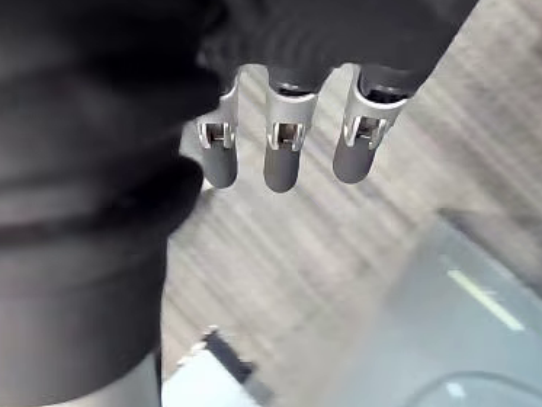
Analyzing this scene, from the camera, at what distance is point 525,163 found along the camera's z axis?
55.7 centimetres

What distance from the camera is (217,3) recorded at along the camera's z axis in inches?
2.37

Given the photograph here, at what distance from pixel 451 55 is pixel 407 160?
5.92 inches

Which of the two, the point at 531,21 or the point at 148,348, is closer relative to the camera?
the point at 148,348

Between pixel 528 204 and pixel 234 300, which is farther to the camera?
pixel 234 300

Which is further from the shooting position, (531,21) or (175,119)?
(531,21)

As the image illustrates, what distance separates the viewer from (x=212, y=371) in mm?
859

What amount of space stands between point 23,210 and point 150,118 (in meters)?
0.017

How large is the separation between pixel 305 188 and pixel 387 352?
41.5 centimetres

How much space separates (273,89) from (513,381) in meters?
0.410

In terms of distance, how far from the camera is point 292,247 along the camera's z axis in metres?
0.792

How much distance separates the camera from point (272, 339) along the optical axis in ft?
2.934

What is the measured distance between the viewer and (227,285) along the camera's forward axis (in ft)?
2.975

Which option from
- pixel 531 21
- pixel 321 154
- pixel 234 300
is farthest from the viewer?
pixel 234 300

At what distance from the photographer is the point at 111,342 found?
0.061m

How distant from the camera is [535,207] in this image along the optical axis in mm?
568

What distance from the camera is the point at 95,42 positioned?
0.047 meters

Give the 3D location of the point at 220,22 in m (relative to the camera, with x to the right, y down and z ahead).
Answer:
(-0.007, -0.027, 0.064)

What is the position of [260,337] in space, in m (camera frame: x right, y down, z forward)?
(-0.021, 0.278, 0.912)

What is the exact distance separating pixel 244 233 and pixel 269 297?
5.42 inches

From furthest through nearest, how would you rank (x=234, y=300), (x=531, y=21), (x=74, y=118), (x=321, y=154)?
1. (x=234, y=300)
2. (x=321, y=154)
3. (x=531, y=21)
4. (x=74, y=118)

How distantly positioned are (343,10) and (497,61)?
0.553 meters

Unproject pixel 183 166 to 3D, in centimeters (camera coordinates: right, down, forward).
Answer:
(-1.3, -0.6, 6.6)
